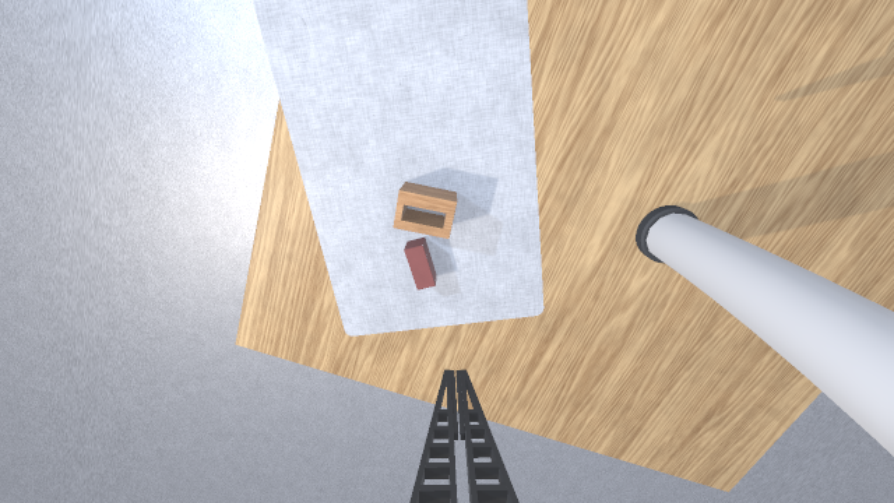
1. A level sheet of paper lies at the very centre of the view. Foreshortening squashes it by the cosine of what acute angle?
21°
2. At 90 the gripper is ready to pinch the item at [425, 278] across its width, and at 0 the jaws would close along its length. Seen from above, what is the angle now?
74°
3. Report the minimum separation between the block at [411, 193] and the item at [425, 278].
0.027 meters
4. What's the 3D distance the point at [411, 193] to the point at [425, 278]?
0.143 meters
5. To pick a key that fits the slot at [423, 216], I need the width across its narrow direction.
0.023 meters
